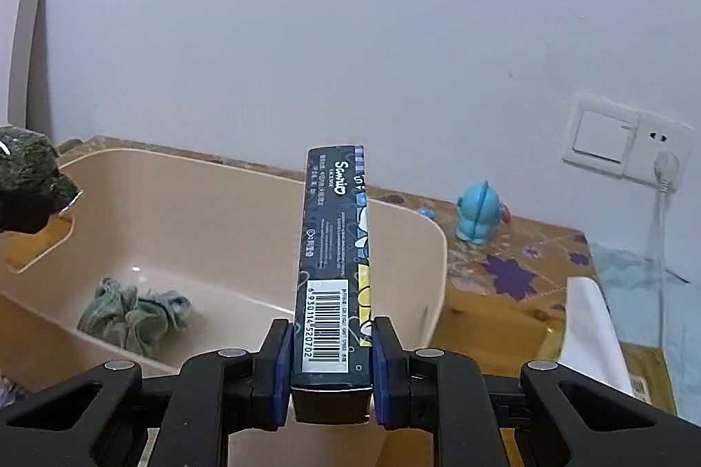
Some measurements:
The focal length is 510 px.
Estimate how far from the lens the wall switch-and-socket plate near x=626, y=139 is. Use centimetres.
Depth: 57.4cm.
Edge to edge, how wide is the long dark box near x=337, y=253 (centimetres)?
It measures about 1.9cm.
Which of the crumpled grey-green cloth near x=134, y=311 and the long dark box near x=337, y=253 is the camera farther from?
The crumpled grey-green cloth, by depth.
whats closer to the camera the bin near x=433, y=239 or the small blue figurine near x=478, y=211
Closer: the bin
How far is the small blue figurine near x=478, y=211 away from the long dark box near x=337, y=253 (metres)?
Looks like 0.442m.
